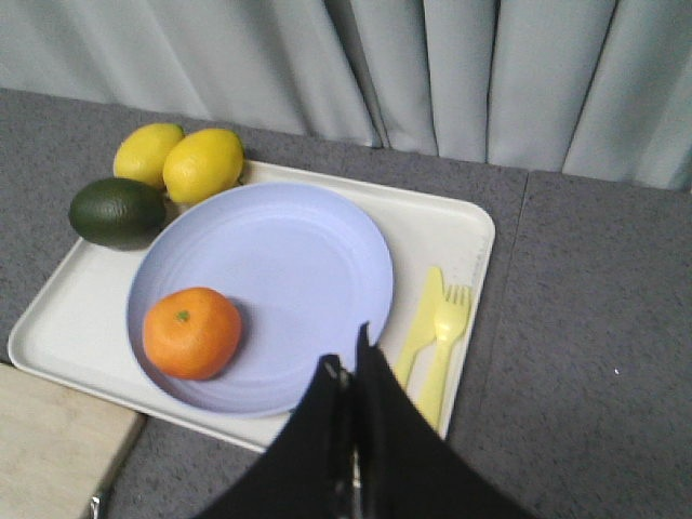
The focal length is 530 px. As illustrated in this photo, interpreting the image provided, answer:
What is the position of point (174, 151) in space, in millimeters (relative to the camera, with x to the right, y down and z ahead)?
(-155, -88, 493)

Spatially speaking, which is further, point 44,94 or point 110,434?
point 44,94

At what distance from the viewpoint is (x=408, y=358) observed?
16.50 inches

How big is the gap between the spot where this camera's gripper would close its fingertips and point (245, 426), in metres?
0.32

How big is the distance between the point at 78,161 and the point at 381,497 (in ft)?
1.99

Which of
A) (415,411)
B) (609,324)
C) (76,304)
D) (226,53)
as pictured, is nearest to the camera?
(415,411)

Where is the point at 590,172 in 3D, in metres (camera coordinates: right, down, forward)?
(0.231, -0.069, 0.499)

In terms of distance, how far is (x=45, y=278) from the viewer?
50.2cm

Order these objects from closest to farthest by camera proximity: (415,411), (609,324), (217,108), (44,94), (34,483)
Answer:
1. (415,411)
2. (34,483)
3. (609,324)
4. (217,108)
5. (44,94)

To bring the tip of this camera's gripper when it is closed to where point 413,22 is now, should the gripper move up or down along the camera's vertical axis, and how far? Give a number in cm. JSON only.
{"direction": "up", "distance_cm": 21.1}

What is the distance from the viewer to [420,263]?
18.43 inches

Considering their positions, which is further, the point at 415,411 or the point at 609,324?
the point at 609,324

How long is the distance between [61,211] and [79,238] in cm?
4.7

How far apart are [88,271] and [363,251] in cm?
25.8

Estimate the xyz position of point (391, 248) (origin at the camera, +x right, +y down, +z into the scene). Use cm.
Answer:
(4.5, 0.1, 48.1)

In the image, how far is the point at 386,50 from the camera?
0.45 m

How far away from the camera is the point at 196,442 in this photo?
40.6cm

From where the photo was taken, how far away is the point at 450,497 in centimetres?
6.4

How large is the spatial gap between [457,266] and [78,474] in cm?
33.4

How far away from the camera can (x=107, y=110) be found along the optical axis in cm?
62.6

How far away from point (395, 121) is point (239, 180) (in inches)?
6.55

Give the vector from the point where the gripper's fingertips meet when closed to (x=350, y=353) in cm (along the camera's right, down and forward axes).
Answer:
(0.4, 5.4, 31.3)

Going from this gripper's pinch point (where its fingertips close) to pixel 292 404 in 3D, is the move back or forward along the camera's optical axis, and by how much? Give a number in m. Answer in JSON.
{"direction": "forward", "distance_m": 0.280}

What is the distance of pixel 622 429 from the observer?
15.03 inches

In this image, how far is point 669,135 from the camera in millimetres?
451

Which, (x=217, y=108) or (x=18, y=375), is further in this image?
(x=217, y=108)

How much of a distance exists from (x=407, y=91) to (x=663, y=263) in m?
0.26
